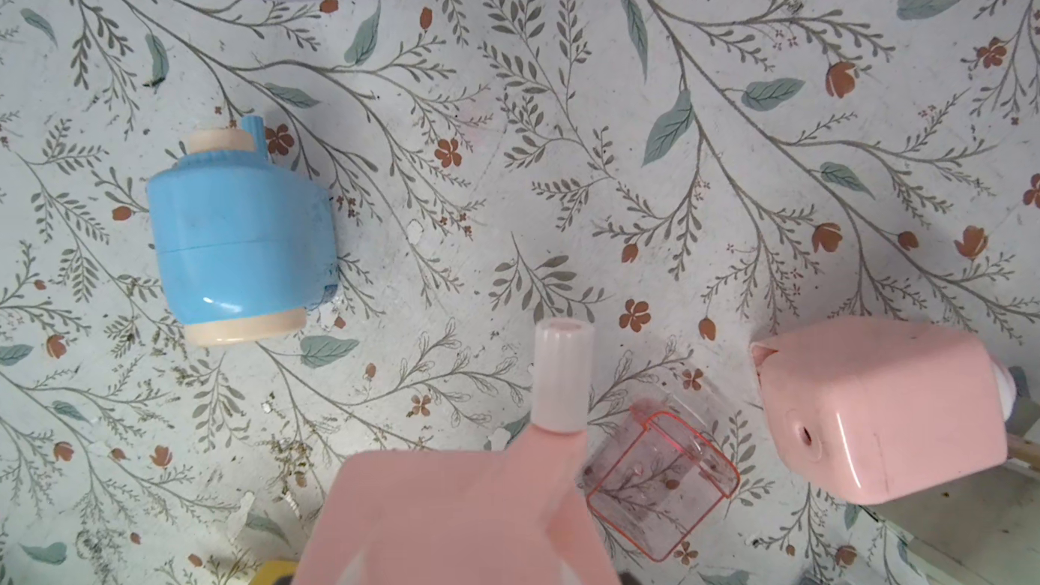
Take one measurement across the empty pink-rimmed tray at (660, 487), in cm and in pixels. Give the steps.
Physical size ≈ 6.9 cm
Edges: (613, 432), (699, 523)
Size in the image = √((699 - 613)² + (523 - 432)²) = 125 px
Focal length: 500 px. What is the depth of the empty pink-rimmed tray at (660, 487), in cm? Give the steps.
Distance from the camera = focal length · physical size / size in the image = 500 · 6.9 / 125 = 27.6 cm
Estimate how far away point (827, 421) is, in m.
0.198
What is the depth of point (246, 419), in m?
0.282
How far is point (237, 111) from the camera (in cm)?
26.5
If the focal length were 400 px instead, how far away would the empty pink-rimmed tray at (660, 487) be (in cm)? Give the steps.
Distance from the camera = focal length · physical size / size in the image = 400 · 6.9 / 125 = 22.1 cm
